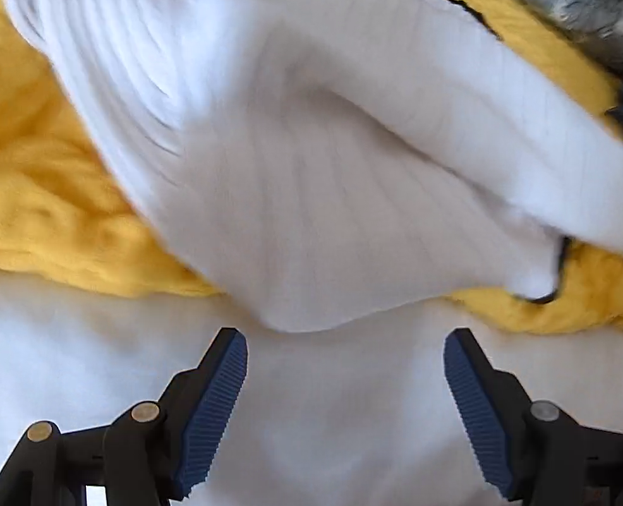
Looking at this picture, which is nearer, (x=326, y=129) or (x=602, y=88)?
(x=326, y=129)

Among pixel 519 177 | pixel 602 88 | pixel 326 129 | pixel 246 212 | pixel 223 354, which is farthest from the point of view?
pixel 602 88

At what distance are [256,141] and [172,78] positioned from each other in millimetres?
39

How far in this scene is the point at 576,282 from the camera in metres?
0.185

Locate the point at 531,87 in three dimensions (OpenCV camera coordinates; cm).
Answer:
(12.6, -9.6, 18.3)

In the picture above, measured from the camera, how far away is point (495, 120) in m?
0.167

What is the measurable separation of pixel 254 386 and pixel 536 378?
14.0 cm

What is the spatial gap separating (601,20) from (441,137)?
61.5 cm

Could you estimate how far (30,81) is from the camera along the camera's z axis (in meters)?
0.130

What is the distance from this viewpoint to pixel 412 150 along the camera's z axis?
0.161 meters

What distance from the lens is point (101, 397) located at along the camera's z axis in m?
0.107

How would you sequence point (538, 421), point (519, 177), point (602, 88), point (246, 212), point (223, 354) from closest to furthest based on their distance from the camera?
point (538, 421) → point (223, 354) → point (246, 212) → point (519, 177) → point (602, 88)

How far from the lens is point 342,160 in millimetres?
142

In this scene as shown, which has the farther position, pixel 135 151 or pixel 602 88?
pixel 602 88

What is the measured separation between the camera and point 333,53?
0.449 feet

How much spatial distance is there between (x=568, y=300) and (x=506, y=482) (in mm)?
156

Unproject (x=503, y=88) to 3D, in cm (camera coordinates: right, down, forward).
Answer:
(10.3, -9.0, 17.8)

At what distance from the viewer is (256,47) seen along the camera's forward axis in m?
0.125

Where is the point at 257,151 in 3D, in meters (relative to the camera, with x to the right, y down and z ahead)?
(-0.019, -0.035, 0.130)

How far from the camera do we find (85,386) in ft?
0.348

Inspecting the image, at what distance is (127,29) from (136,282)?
0.091 metres

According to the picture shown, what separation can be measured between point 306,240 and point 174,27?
0.093m
